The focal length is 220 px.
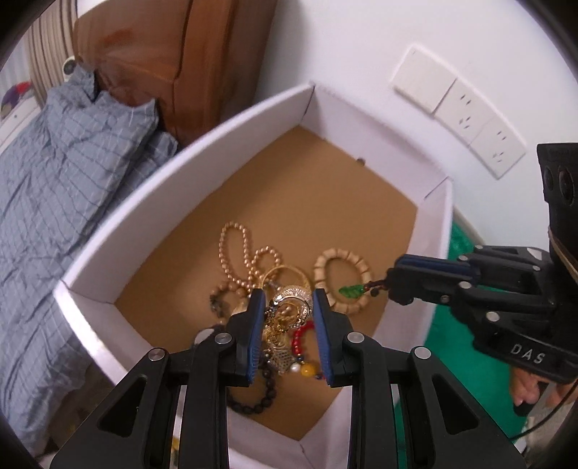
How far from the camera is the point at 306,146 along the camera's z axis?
1.263 feet

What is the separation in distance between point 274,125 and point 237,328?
328 mm

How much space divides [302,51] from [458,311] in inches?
18.71

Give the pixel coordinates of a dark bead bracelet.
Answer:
[253, 400]

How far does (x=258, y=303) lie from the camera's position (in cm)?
10.1

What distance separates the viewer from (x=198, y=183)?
254 mm

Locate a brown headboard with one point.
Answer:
[188,54]

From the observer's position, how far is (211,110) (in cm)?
36.7

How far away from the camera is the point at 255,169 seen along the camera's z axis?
0.336 meters

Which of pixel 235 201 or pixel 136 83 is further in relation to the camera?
pixel 136 83

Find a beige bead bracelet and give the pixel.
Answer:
(341, 263)

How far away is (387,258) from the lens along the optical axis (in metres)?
0.323

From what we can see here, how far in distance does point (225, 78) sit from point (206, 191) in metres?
0.227

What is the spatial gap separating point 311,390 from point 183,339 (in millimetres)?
163

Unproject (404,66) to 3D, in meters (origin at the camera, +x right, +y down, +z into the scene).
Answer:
(0.191, -0.281, 0.242)

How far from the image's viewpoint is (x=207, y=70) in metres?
0.299

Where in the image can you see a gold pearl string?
(234, 249)

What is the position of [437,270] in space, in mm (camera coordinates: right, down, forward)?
(84, 18, 103)

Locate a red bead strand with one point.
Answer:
(296,341)

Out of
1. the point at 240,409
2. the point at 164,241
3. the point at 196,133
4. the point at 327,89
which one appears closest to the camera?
the point at 240,409

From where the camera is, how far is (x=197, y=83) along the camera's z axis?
333mm

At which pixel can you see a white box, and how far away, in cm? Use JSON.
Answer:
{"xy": [202, 148], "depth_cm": 21.6}

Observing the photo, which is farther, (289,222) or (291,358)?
(289,222)
